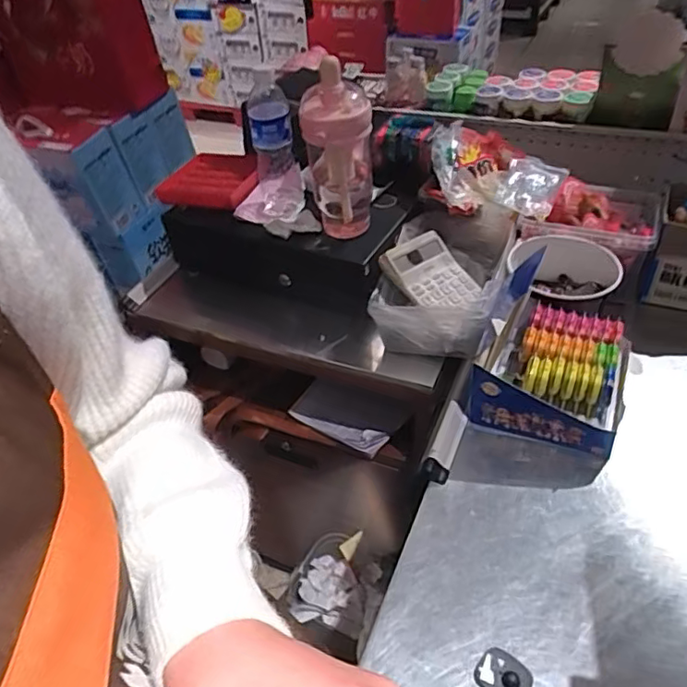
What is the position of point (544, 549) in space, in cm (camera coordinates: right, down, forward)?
(21.6, 22.2, 61.9)

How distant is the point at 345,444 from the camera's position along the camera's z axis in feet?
3.195

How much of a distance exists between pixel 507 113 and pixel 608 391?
0.710 meters

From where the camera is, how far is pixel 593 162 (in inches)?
44.90

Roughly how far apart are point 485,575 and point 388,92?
1106mm

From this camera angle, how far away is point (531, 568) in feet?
1.983

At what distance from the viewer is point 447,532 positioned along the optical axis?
0.650 meters

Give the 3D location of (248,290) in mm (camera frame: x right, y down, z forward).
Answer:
(-171, -96, 1041)

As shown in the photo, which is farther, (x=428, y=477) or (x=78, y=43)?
(x=78, y=43)

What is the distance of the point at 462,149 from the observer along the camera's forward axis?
100.0 centimetres

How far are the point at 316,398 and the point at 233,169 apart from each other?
46.4 centimetres

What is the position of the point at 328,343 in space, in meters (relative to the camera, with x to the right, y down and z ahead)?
(-0.024, 0.001, 0.910)

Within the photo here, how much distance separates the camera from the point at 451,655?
0.550m

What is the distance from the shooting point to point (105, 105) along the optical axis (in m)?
1.274

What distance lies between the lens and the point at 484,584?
596 millimetres

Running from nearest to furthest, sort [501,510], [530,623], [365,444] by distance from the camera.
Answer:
[530,623] → [501,510] → [365,444]

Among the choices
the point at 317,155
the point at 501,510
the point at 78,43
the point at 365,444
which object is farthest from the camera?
the point at 78,43

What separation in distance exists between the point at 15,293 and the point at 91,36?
1.255m

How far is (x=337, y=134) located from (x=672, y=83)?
2.092 ft

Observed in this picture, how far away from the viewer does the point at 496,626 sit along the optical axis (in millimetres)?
566

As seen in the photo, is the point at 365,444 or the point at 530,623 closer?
the point at 530,623

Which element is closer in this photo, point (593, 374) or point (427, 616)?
point (427, 616)

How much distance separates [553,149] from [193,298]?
773 mm
